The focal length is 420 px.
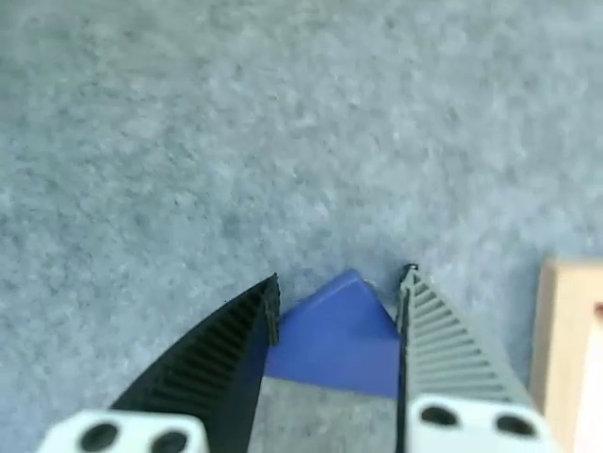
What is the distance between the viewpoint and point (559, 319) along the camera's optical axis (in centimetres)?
10.8

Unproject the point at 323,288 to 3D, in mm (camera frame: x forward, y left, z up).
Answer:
(116, -6, -17)

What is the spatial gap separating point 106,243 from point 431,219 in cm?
8.8

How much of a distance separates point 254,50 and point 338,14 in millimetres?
22

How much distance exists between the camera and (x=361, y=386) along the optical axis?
0.119 m

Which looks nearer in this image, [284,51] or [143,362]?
[284,51]

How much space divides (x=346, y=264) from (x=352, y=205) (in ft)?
0.053

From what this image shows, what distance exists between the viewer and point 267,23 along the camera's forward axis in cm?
10.3

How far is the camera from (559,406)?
110 mm

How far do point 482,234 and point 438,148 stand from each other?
0.025 meters

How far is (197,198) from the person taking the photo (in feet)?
0.370

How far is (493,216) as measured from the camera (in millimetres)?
109

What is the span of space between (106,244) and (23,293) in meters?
0.031

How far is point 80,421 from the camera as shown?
0.073 m

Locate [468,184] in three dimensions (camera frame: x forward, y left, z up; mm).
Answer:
(108, -42, 11)

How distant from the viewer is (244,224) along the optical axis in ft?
0.373

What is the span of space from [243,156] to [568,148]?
80 millimetres

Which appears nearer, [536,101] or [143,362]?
[536,101]

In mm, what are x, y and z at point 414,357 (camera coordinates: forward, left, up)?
(89, -23, -27)

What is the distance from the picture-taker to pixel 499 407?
2.93 inches
